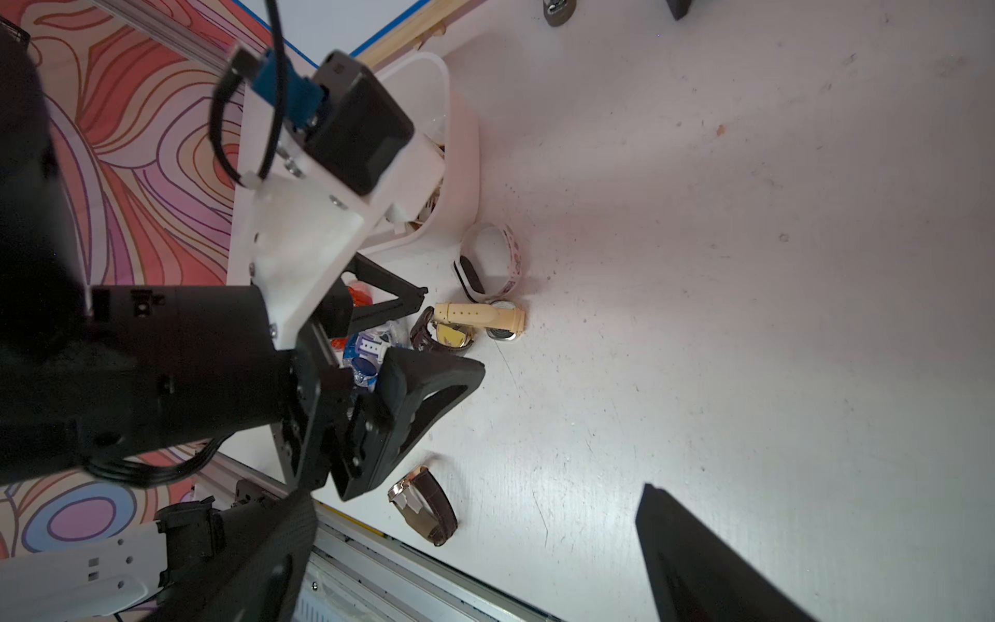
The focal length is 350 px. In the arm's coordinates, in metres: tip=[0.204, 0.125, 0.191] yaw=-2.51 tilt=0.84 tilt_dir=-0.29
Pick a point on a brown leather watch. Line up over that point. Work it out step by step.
Brown leather watch: at (433, 521)
Spot straight below the gripper: (630, 427)
Offset right in the picture ≈ -0.177 m
Offset up in the picture ≈ -0.093 m
Picture right, in the arm's axes = (cos(yaw), sin(yaw)) = (cos(-2.51), sin(-2.51)) = (-0.807, -0.590)
Picture up, in the arm's axes = (-sin(yaw), cos(yaw)) = (0.590, -0.807)
Move = offset right × picture right + offset up × picture up = -0.177 × (-0.807, -0.590) + (-0.093) × (0.590, -0.807) = (0.088, 0.179) m
New position = tip + move = (0.204, 0.125) + (0.088, 0.179) = (0.292, 0.304) m
Distance to move = √(0.088² + 0.179²) = 0.199 m
Lined up to begin with (within 0.02 m)? 0.199 ≥ 0.02, so no
